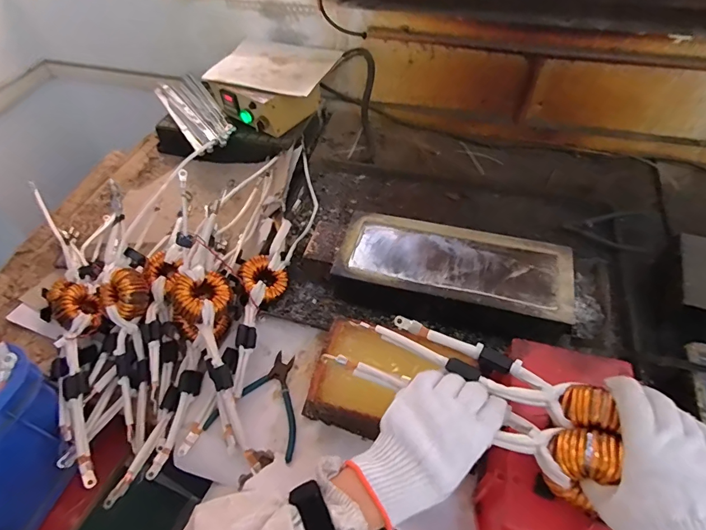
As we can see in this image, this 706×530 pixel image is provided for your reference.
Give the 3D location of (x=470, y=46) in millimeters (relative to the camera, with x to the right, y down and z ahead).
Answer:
(245, -457, 881)

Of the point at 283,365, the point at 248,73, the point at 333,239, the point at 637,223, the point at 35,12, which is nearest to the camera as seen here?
the point at 283,365

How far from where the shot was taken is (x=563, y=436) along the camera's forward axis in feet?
1.200

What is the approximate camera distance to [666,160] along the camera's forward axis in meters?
0.909

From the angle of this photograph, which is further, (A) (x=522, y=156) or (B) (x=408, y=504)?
(A) (x=522, y=156)

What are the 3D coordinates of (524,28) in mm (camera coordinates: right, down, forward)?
(340, -468, 831)

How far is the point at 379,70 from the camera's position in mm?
970

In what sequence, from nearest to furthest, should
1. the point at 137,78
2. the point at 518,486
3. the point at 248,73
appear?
the point at 518,486 < the point at 248,73 < the point at 137,78

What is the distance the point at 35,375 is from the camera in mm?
520

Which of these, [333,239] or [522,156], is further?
[522,156]

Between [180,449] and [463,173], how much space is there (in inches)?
28.94

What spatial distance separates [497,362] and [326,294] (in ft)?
1.104

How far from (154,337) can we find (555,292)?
585 mm

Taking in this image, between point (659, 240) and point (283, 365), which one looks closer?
point (283, 365)

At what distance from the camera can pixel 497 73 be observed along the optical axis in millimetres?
897

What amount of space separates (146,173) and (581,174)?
37.82 inches

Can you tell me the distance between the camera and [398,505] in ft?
1.073

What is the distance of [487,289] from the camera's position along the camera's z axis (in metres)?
0.598

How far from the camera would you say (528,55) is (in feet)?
2.803

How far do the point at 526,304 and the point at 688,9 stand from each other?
64.3 cm

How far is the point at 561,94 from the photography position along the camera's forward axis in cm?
91.5

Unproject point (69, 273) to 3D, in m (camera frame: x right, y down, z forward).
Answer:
(-0.497, 0.015, 0.736)

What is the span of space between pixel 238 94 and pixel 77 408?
0.661m
